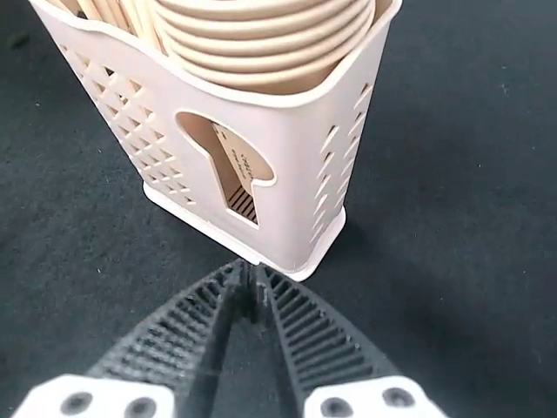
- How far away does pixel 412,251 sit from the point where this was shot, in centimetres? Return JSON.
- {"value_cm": 26.1}
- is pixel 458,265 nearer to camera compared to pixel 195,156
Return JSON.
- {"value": false}
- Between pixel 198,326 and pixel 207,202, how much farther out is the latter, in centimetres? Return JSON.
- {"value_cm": 13.4}
